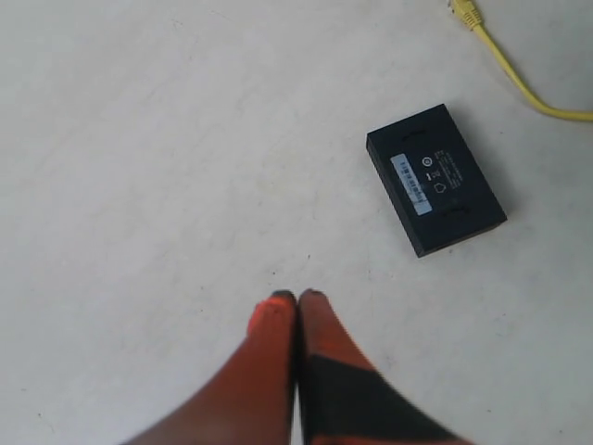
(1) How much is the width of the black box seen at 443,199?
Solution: Around 0.053 m across.
